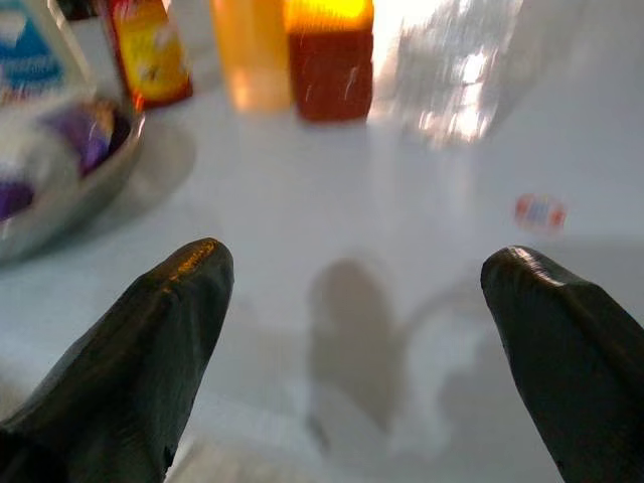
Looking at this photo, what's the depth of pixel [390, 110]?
Approx. 31.3 cm.
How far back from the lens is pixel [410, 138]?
Approx. 28.8 cm.
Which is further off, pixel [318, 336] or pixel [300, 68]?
Pixel [300, 68].
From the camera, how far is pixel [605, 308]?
Approx. 6.8 cm.
